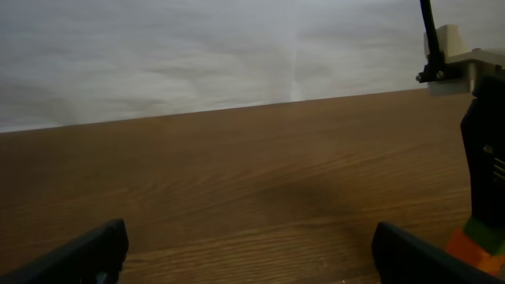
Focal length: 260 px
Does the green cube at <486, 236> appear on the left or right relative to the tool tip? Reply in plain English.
Right, no doubt.

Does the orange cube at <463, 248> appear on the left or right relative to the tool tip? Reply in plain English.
Right, no doubt.

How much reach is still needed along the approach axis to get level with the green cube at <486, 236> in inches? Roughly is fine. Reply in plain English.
4 inches or so.

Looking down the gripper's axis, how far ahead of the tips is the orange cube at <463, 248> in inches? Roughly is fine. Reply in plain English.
Around 4 inches forward.

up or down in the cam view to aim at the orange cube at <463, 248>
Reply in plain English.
The answer is down.

